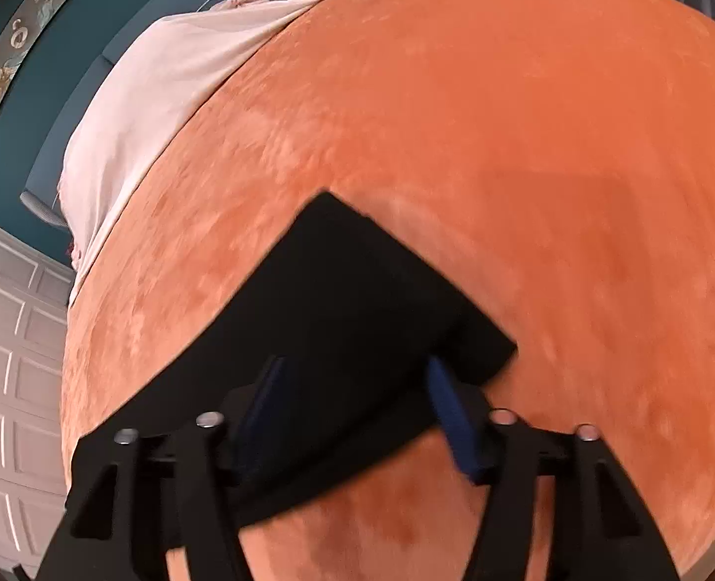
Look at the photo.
the depth at the blanket at pixel x=556, y=154 in inches?

5.0 in

What's the distance to the pants at pixel x=358, y=294 from the camera position in inches?

5.8 in

Work out how far the pants at pixel x=358, y=294 is from the pale sheet at pixel x=149, y=105. I need it in inches.

38.3 in

is the pale sheet at pixel x=149, y=105 nearer to camera compared to pixel x=271, y=269

No

Estimate depth: pixel x=500, y=181. I need it in inches.

5.6 in

